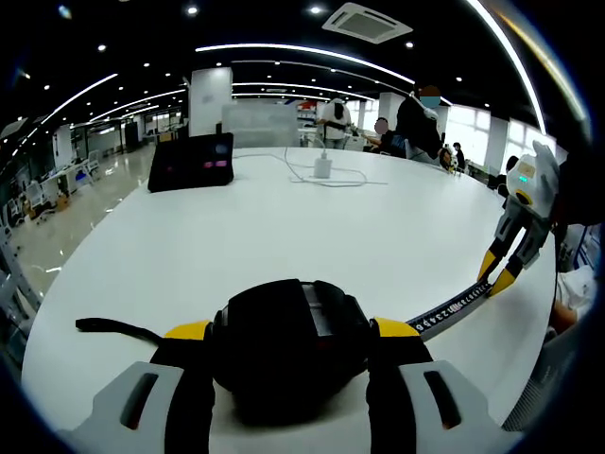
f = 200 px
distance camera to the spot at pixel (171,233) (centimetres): 26.9
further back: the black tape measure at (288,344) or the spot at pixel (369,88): spot at pixel (369,88)
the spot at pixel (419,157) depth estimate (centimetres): 125.6
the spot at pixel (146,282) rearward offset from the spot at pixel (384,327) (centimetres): 9.4
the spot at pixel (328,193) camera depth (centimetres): 44.3
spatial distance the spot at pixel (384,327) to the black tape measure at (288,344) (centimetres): 4.9
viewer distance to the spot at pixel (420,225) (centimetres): 34.2
